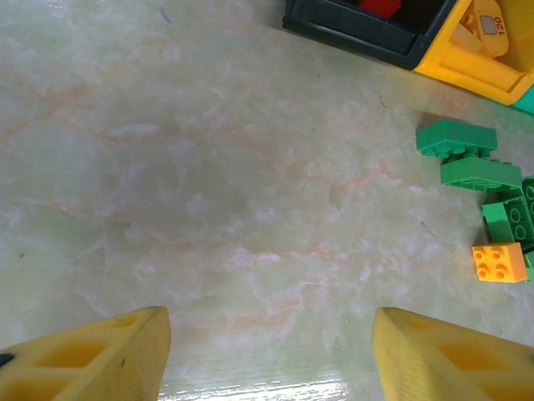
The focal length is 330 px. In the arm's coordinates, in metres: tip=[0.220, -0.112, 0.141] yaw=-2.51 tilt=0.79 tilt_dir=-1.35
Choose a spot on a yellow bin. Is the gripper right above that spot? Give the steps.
Yellow bin: pixel (481, 52)
Where the gripper would land: (197, 283)
Offset right in the picture ≈ 0.245 m
Offset up in the picture ≈ 0.209 m
Picture right, in the arm's axes = (cos(yaw), sin(yaw)) = (cos(-2.51), sin(-2.51)) = (-0.807, -0.590)
Picture up, in the arm's axes = (-sin(yaw), cos(yaw)) = (0.590, -0.807)
Move = offset right × picture right + offset up × picture up = 0.245 × (-0.807, -0.590) + 0.209 × (0.590, -0.807) = (-0.074, -0.313) m
Goal = tip + move = (0.220, -0.112) + (-0.074, -0.313) = (0.146, -0.425) m
Distance to move = √((-0.074)² + (-0.313)²) = 0.322 m
Lined up (within 0.02 m)? 0.322 ≥ 0.02, so no
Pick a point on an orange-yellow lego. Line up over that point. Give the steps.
Orange-yellow lego: pixel (499, 262)
Where the gripper would land: (197, 283)
Offset right in the picture ≈ 0.253 m
Offset up in the picture ≈ 0.016 m
Picture right, in the arm's axes = (cos(yaw), sin(yaw)) = (cos(-2.51), sin(-2.51)) = (-0.807, -0.590)
Picture up, in the arm's axes = (-sin(yaw), cos(yaw)) = (0.590, -0.807)
Move = offset right × picture right + offset up × picture up = 0.253 × (-0.807, -0.590) + 0.016 × (0.590, -0.807) = (-0.195, -0.162) m
Goal = tip + move = (0.220, -0.112) + (-0.195, -0.162) = (0.025, -0.274) m
Distance to move = √((-0.195)² + (-0.162)²) = 0.254 m
Lined up to begin with (within 0.02 m)? 0.254 ≥ 0.02, so no
